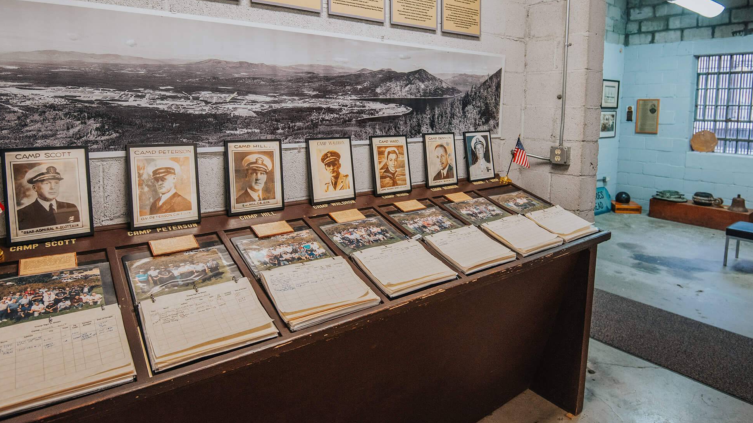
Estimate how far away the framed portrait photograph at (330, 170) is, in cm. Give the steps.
Edge pixels: (328, 137), (333, 202)
True span ≈ 28.3 cm
Span in the image = √((333 − 328)² + (202 − 137)²) = 65 px
Focal length ≈ 420 px
Distance = focal length × true span / span in the image = 420 × 28.3 / 65 = 182.9 cm
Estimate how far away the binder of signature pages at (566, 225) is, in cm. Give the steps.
Edge pixels: (525, 213), (598, 231)
True span ≈ 34.7 cm
Span in the image = √((598 − 525)² + (231 − 213)²) = 75 px
Distance = focal length × true span / span in the image = 420 × 34.7 / 75 = 194.3 cm
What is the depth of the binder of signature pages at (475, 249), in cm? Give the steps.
Edge pixels: (424, 237), (515, 258)
True span ≈ 35.1 cm
Span in the image = √((515 − 424)² + (258 − 237)²) = 93 px
Distance = focal length × true span / span in the image = 420 × 35.1 / 93 = 158.5 cm
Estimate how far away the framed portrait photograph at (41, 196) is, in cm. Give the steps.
Edge pixels: (47, 147), (47, 241)
True span ≈ 28.3 cm
Span in the image = 241 − 147 = 94 px
Distance = focal length × true span / span in the image = 420 × 28.3 / 94 = 126.4 cm
